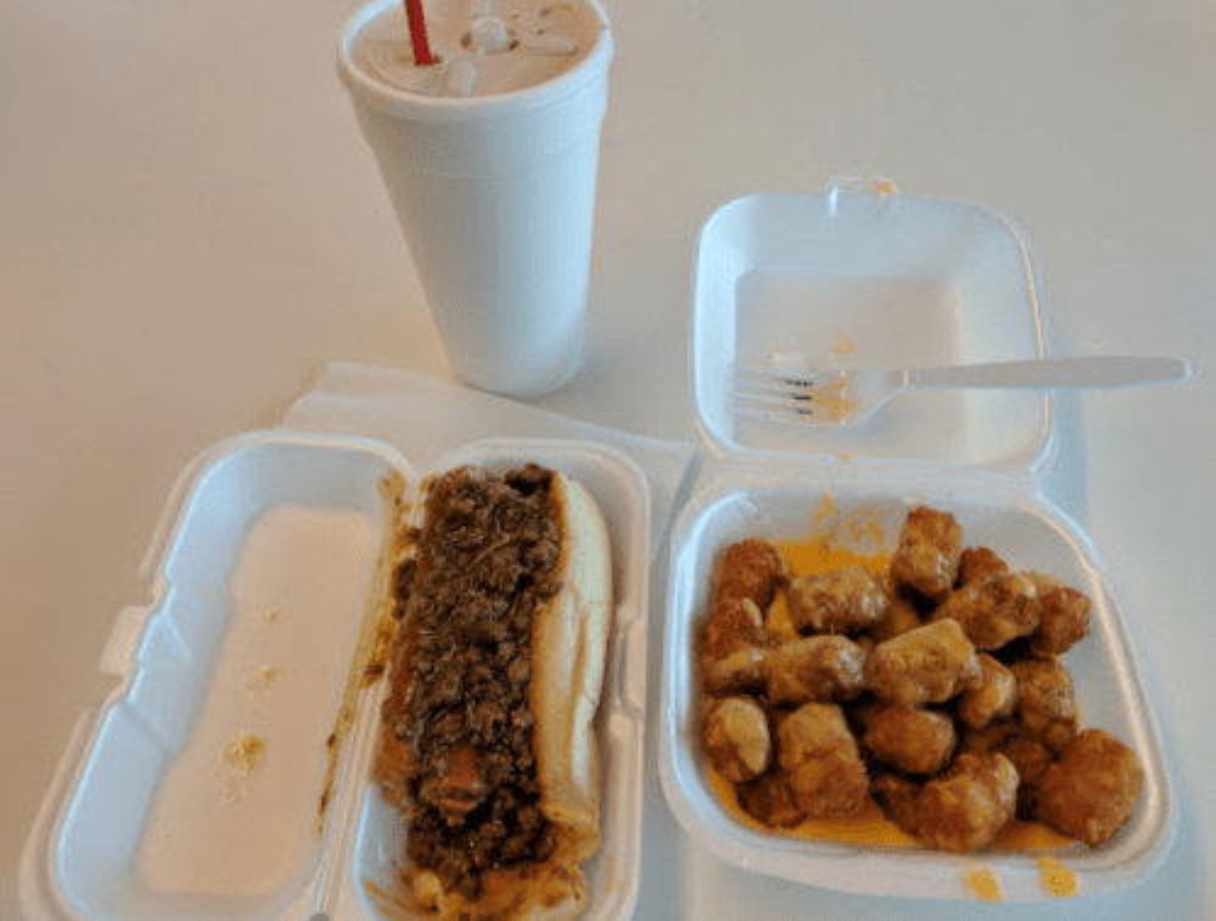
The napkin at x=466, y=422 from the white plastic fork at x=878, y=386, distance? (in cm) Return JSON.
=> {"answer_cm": 14}
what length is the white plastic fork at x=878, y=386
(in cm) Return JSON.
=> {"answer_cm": 15}
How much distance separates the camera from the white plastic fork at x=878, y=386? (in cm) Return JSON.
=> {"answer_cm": 35}
